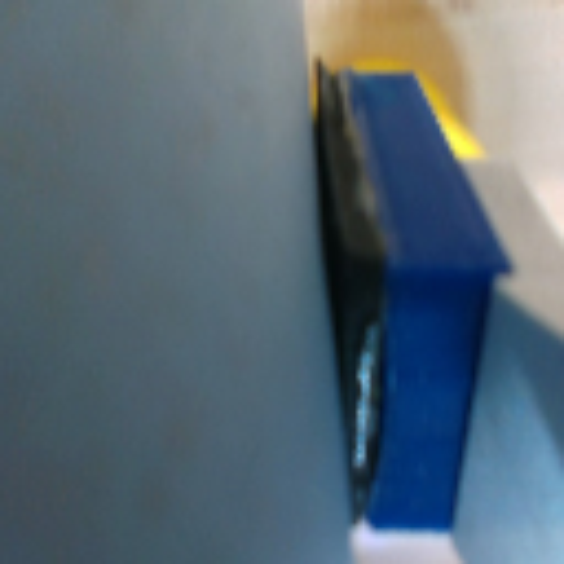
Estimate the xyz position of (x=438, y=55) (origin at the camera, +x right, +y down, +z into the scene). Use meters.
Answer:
(0.068, -0.074, 0.239)

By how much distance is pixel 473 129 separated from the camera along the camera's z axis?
258 millimetres

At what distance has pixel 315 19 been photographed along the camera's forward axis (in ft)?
0.755

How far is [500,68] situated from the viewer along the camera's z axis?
0.242m

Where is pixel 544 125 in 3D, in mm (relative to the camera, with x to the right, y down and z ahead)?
(122, -54, 257)

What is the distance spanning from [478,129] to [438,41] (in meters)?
0.041

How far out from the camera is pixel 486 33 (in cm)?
23.4

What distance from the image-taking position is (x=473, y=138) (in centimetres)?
25.9

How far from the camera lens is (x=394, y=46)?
236 millimetres

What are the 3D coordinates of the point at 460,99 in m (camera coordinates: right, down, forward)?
(0.081, -0.062, 0.250)

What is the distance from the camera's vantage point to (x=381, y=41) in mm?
235

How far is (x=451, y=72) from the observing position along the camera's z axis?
0.797 ft

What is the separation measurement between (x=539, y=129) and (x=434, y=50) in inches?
2.48

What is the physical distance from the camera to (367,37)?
0.767ft
